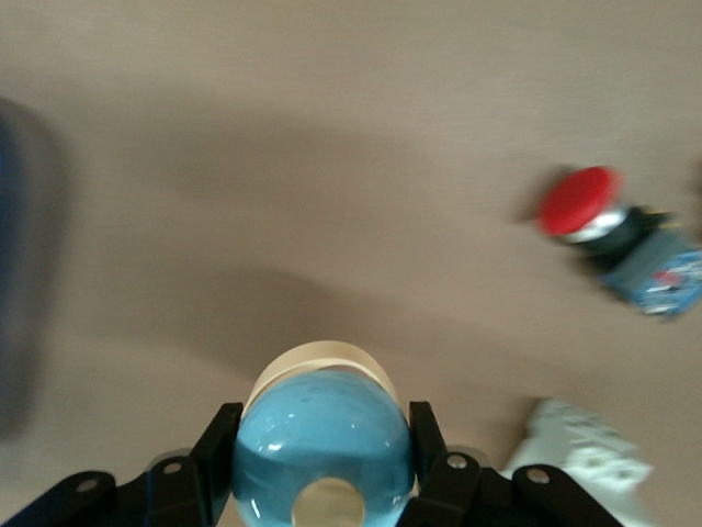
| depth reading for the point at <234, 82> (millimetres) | 204 |
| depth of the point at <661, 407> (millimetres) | 244 |
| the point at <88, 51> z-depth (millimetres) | 203 |
